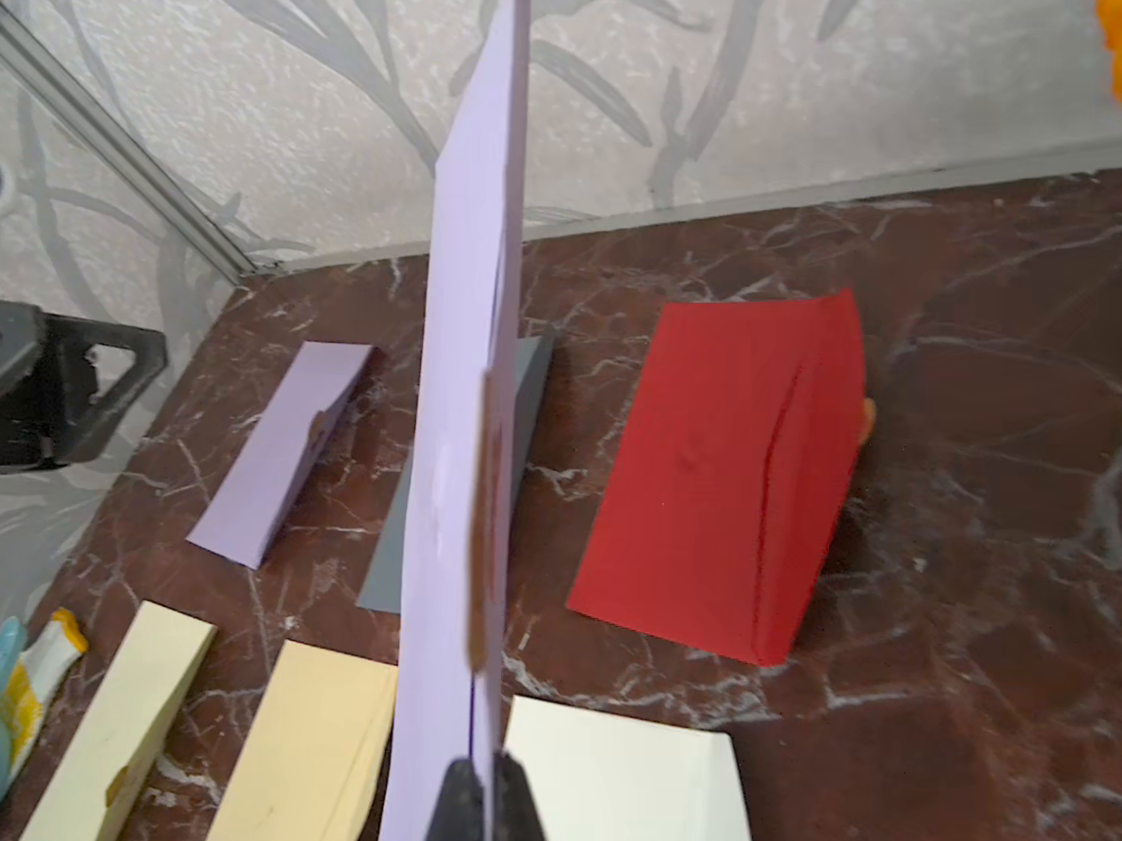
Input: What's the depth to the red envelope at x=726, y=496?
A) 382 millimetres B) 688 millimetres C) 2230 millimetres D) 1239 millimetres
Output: A) 382 millimetres
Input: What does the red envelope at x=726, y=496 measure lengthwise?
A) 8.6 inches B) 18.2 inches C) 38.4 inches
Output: A) 8.6 inches
